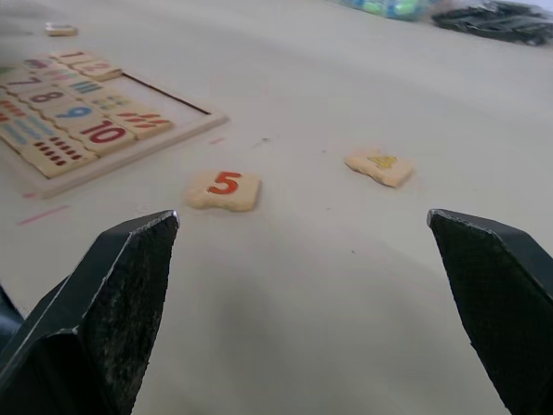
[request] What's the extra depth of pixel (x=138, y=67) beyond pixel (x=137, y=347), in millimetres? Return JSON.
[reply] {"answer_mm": 252}
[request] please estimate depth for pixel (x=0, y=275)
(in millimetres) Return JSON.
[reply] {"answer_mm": 140}
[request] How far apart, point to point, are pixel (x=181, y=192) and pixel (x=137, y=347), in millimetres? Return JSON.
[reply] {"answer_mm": 125}
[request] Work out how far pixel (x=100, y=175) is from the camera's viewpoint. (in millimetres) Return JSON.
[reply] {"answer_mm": 195}
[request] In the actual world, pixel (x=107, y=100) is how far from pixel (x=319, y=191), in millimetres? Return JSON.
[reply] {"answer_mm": 171}
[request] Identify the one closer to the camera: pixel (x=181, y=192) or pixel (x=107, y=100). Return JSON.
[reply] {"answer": "pixel (x=181, y=192)"}
